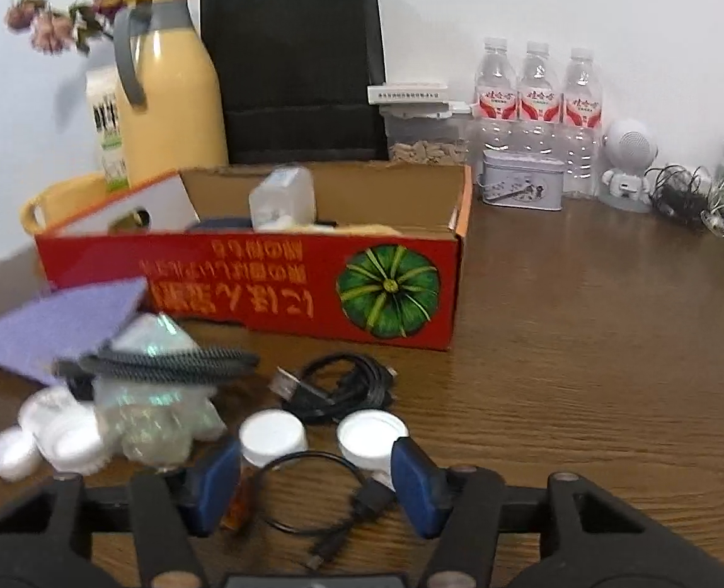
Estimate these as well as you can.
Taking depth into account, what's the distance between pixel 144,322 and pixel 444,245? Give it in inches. 6.1
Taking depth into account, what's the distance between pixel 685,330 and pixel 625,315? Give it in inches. 2.0
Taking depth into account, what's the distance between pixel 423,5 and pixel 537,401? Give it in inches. 24.1
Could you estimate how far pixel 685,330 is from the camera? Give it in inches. 11.5
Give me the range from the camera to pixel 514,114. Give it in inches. 23.5
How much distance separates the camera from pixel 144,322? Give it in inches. 8.2
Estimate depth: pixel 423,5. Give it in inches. 23.7
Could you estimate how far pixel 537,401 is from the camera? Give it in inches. 9.1
